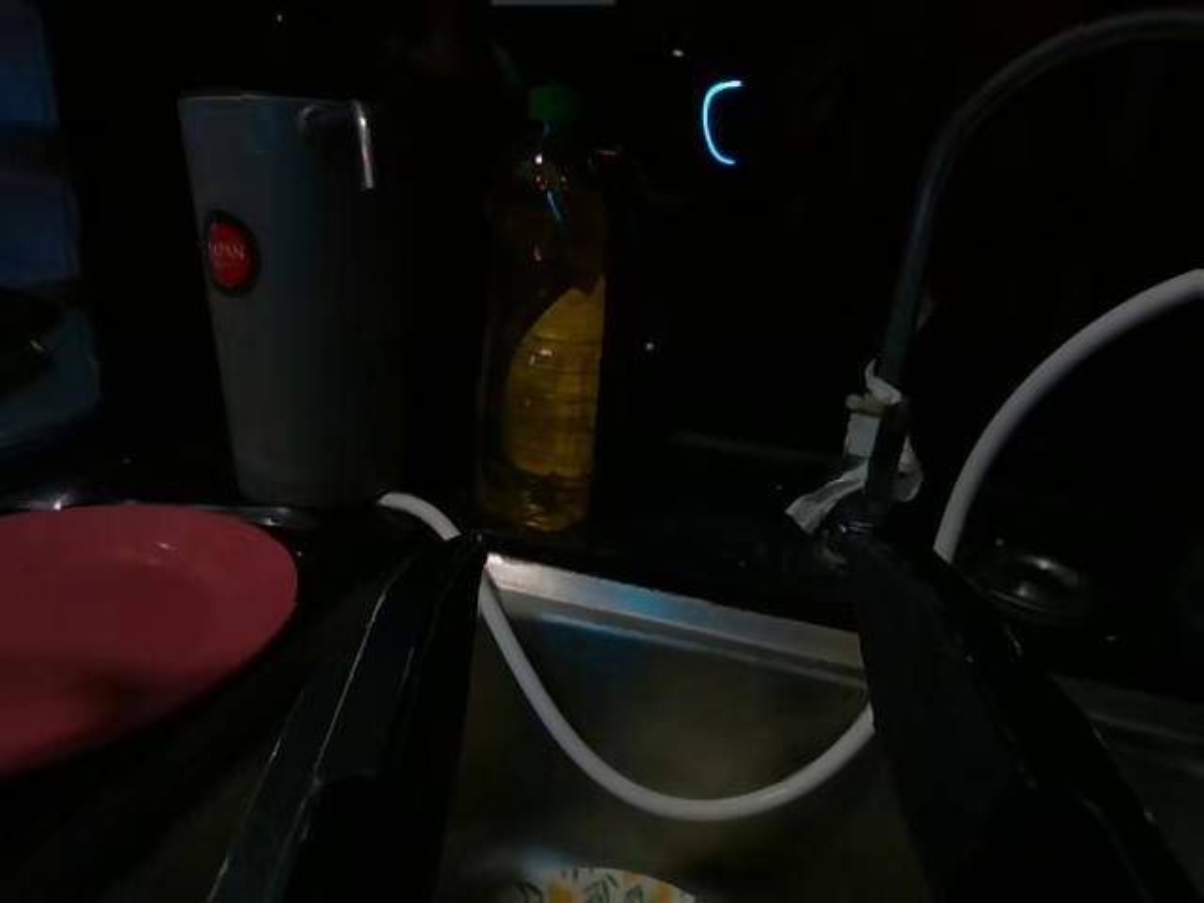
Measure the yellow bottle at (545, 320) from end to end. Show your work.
Actual span ≈ 25.9 cm
Edges: (533, 525), (559, 87)
Span in pixels = √((559 - 533)² + (525 - 87)²) = 439 px
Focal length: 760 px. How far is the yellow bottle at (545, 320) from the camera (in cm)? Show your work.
Depth = focal length × actual span / span in pixels = 760 × 25.9 / 439 = 44.8 cm
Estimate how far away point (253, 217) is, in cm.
41.1
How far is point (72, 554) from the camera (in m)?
0.397
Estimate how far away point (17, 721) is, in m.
0.283
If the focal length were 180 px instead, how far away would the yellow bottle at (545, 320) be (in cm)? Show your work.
Depth = focal length × actual span / span in pixels = 180 × 25.9 / 439 = 10.6 cm
